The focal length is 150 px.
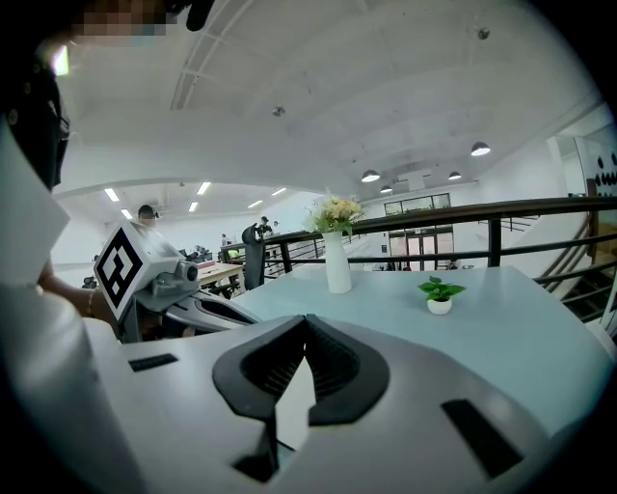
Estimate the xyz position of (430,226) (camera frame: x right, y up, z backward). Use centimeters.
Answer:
(60.8, 8.8, -60.2)

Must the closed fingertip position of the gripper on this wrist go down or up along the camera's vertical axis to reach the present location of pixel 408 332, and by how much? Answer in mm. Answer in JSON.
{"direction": "down", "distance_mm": 149}

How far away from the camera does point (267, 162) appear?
9.485 feet

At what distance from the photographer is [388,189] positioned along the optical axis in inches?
215.86

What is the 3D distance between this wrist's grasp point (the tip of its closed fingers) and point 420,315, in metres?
0.379

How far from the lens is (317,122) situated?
276.5cm

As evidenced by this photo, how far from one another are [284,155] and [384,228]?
10.697ft

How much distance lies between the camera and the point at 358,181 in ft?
18.070

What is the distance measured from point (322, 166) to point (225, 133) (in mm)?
2783

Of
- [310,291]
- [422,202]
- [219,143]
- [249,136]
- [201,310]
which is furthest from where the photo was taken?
[422,202]

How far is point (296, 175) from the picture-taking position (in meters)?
3.543

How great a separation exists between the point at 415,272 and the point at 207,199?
5.902 m

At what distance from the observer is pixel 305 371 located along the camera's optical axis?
0.220m

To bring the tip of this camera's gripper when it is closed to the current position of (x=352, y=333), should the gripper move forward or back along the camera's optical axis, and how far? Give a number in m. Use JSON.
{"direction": "back", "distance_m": 0.030}

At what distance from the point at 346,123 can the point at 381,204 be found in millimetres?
4061

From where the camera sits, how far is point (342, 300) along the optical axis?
483 millimetres

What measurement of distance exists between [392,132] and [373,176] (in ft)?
4.620

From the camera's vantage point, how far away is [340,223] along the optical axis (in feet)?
1.640

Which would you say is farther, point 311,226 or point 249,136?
point 249,136

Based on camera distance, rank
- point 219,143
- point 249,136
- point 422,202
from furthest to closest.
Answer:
1. point 422,202
2. point 249,136
3. point 219,143

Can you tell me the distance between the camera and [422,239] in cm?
522.5

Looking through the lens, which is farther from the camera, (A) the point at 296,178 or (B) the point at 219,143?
(A) the point at 296,178

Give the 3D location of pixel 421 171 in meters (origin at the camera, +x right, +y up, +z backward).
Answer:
(4.350, 2.795, -4.433)

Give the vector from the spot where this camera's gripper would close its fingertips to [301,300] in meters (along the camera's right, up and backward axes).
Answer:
(-0.021, -0.167, -0.438)

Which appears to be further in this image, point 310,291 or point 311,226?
point 310,291

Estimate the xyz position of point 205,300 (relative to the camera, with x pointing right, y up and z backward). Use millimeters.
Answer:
(-117, -65, -141)

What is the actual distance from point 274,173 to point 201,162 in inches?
61.79
